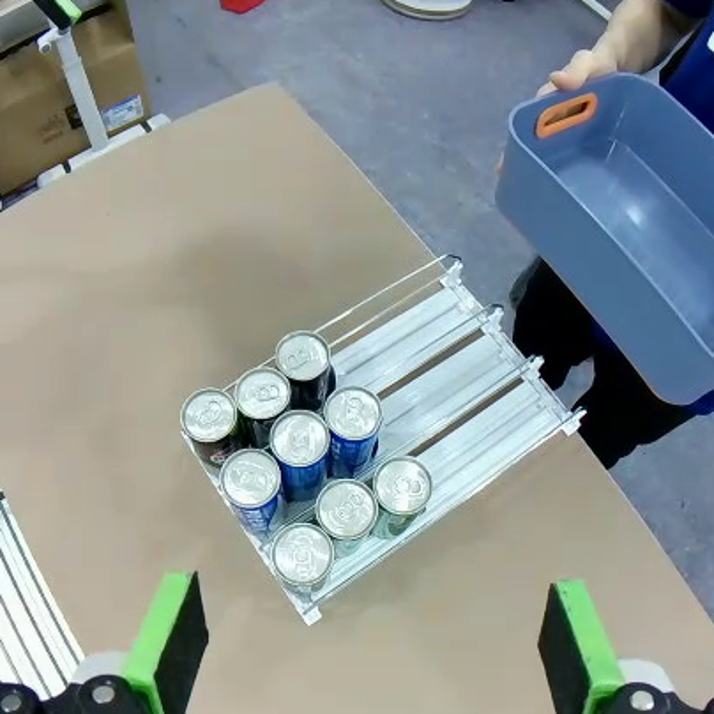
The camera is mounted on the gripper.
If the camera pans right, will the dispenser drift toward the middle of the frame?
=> yes
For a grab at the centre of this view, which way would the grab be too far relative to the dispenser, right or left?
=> left
